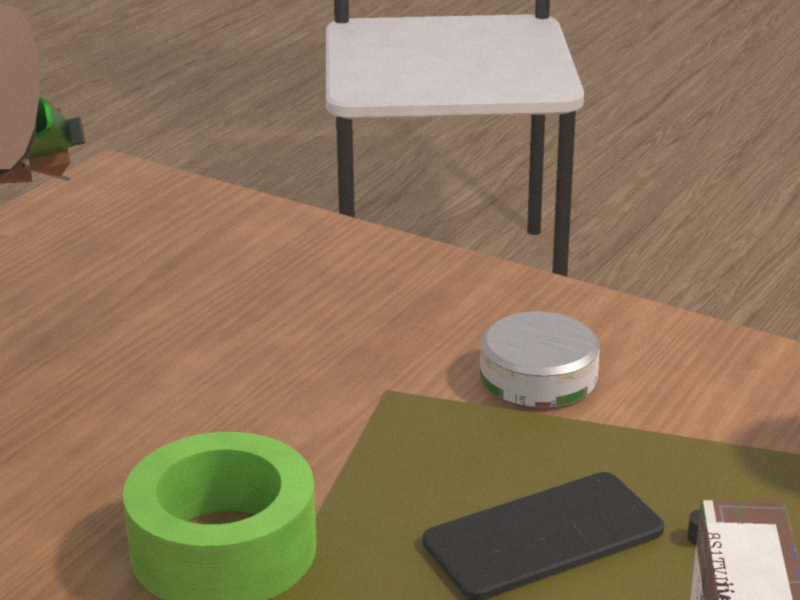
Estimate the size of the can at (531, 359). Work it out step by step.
True size ≈ 8.3 cm
Edges: (480, 356), (598, 364)
Size in the image = sqrt((598 - 480)^2 + (364 - 356)^2) = 118 px
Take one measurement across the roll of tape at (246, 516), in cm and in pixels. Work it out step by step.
True size ≈ 11.2 cm
Edges: (125, 516), (314, 516)
Size in the image = 314 - 125 = 189 px
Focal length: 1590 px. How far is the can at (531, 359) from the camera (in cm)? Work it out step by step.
Distance from the camera = focal length * true size / size in the image = 1590 * 8.3 / 118 = 111.8 cm
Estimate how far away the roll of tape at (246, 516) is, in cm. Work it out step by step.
Distance from the camera = focal length * true size / size in the image = 1590 * 11.2 / 189 = 94.2 cm
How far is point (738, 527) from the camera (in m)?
0.696
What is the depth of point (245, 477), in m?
1.003
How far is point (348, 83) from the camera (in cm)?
273.2
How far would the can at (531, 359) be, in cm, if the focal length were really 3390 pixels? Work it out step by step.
Distance from the camera = focal length * true size / size in the image = 3390 * 8.3 / 118 = 238.4 cm
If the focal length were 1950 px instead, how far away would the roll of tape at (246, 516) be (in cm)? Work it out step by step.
Distance from the camera = focal length * true size / size in the image = 1950 * 11.2 / 189 = 115.6 cm
